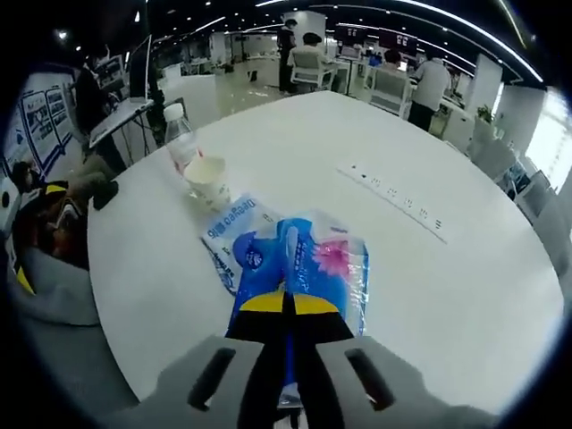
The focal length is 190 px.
Let me know the depth of the spot at pixel <251, 235>. about 10.7 in
What's the length of the vector from the spot at pixel <195, 299> to the spot at pixel <429, 329>? about 13.6 in
which of the spot at pixel <260, 112> and the spot at pixel <214, 318> does the camera see from farther away the spot at pixel <260, 112>
What's the depth to the spot at pixel <429, 329>? about 7.1 in
Can you tell how far the spot at pixel <195, 299> is from the camera? about 8.5 in
What's the distance from my viewpoint to the spot at pixel <351, 189>? about 14.2 in
